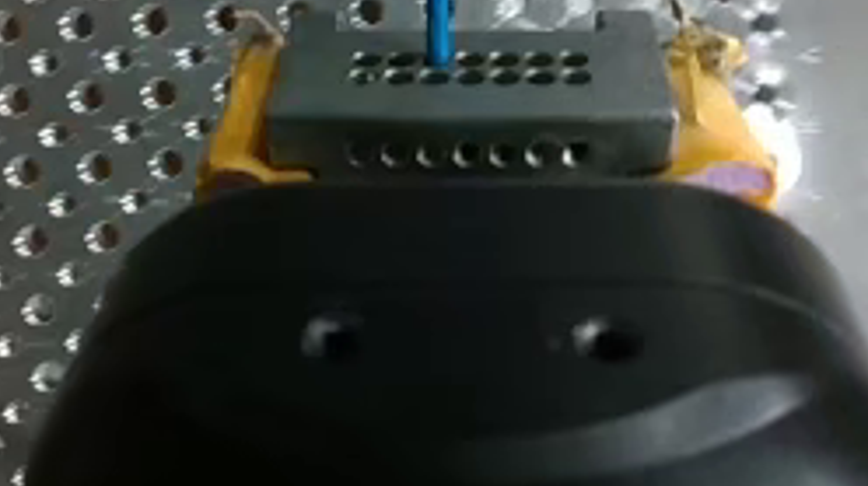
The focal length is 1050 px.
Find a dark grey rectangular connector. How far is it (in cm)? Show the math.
Location: (551, 103)
Edge pixels: (270, 96), (669, 92)
Size in pixels = √((669 − 270)² + (96 − 92)²) = 399 px
True size ≈ 4.7 cm
Distance = focal length × true size / size in pixels = 1050 × 4.7 / 399 = 12.4 cm
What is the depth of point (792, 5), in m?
0.297
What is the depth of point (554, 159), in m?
0.122
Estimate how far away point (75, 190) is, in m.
0.297
